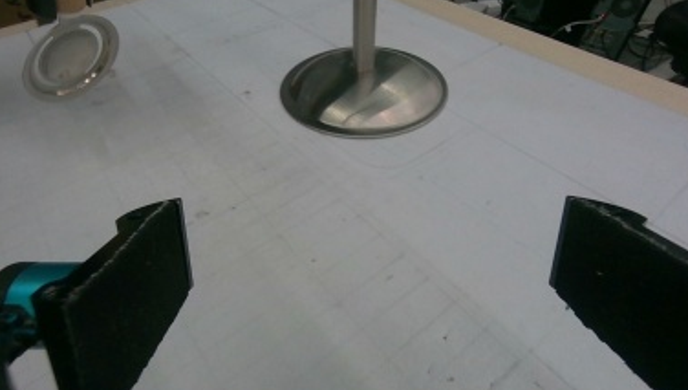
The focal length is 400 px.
Input: Give me the direct distance from the surface at x=608, y=72 to the surface at x=683, y=268. (Unit: cm) A rough figure will do. Spell it out.
Output: Thirty-nine centimetres.
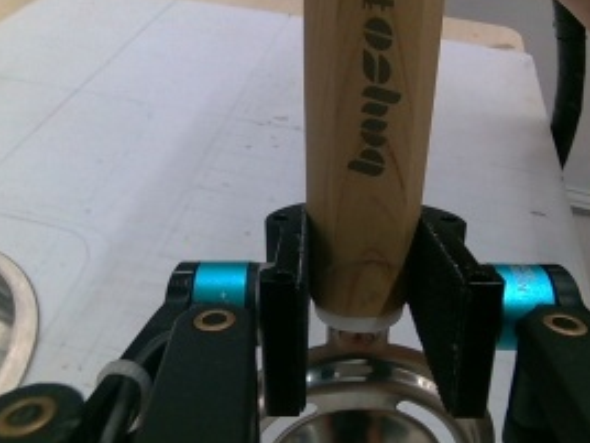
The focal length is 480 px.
Input: Give me the direct distance from the surface at x=322, y=437 to the surface at x=481, y=40. (Unit: cm) A rough figure will do. Spell it out.
Output: Fifty-one centimetres.
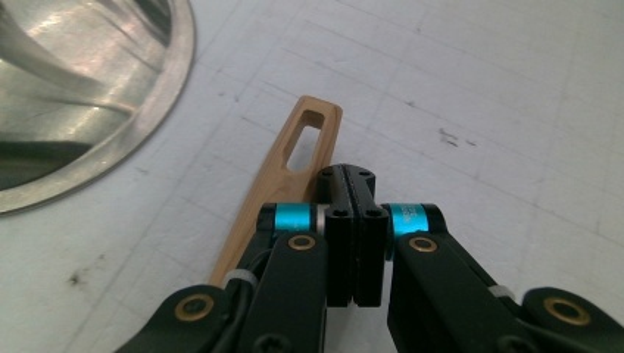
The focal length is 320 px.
Input: Give me the direct distance from the surface at x=25, y=165 to the surface at x=130, y=150. (Unit: cm) A rough figure will do. Spell it out.
Output: Four centimetres.
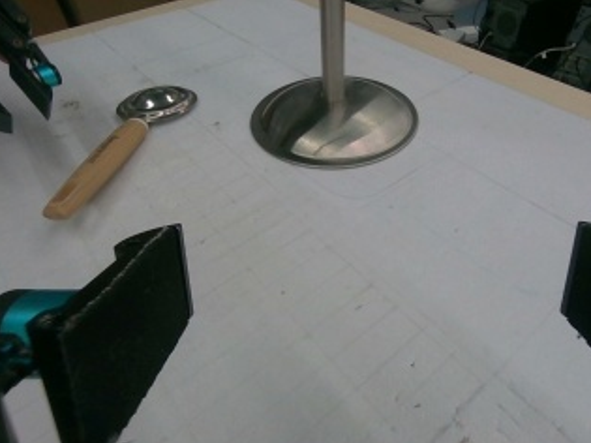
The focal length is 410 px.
Input: Give me the direct distance from the surface at x=242, y=68 to the surface at x=481, y=40. (Unit: cm) A rough figure will do. Spell it out.
Output: One hundred forty-three centimetres.
